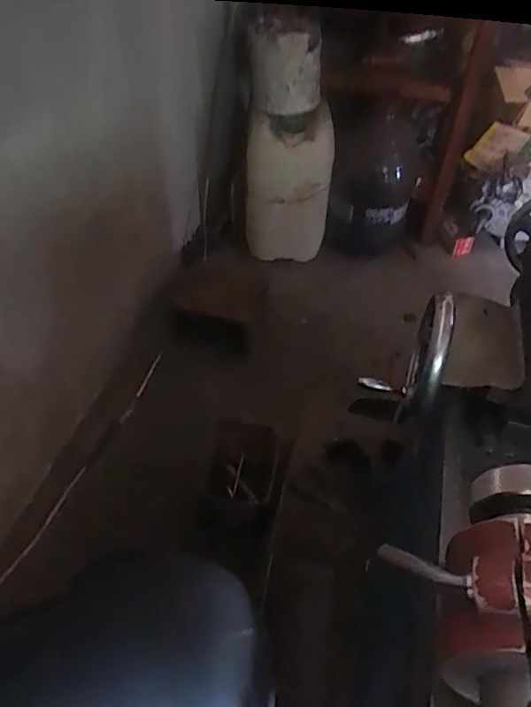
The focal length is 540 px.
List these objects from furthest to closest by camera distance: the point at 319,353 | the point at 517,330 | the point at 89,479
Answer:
the point at 319,353 → the point at 89,479 → the point at 517,330

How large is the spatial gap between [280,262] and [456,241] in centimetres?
60.4

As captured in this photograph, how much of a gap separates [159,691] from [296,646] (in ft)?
2.025

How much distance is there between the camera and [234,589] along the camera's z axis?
0.335 meters

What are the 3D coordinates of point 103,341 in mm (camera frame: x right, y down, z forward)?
(-401, -30, 1341)

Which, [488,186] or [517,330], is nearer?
[517,330]

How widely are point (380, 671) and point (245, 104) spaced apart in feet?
4.920

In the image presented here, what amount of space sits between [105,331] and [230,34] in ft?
4.143

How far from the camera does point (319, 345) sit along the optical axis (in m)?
1.973

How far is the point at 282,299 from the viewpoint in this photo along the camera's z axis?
1.718m

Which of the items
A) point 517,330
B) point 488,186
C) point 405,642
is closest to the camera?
point 517,330

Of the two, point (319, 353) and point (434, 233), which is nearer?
point (434, 233)

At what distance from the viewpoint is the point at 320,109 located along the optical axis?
1.564 metres

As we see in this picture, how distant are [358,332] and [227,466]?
1.039 m

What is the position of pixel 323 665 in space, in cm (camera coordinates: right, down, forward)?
(8.5, 45.6, 78.8)

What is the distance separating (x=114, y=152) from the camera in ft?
2.392

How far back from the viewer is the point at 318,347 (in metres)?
1.974

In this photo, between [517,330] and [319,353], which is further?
[319,353]

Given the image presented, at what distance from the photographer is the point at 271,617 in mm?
862

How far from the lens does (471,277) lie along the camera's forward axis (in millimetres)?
1911

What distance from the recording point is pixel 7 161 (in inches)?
28.49

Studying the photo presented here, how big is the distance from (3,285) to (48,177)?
0.340 m

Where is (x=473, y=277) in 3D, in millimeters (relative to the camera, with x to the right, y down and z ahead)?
(734, -271, 1911)
